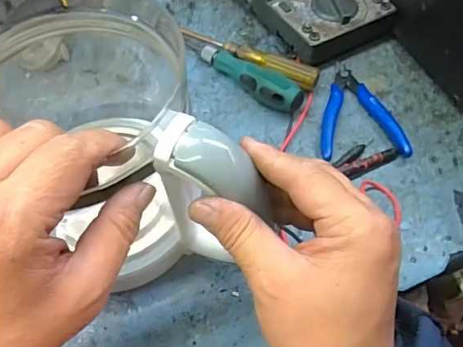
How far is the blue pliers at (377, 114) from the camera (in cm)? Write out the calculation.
Edges: (319, 147), (412, 148)
True size across the line of sight ≈ 9.0 cm
Size in pixels = √((412 - 319)² + (148 - 147)²) = 93 px
Focal length ≈ 480 px
Depth = focal length · true size / size in pixels = 480 · 9.0 / 93 = 46.5 cm
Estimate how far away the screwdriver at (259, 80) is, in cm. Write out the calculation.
Edges: (200, 54), (302, 104)
True size across the line of sight ≈ 11.2 cm
Size in pixels = √((302 - 200)² + (104 - 54)²) = 114 px
Depth = focal length · true size / size in pixels = 480 · 11.2 / 114 = 47.2 cm
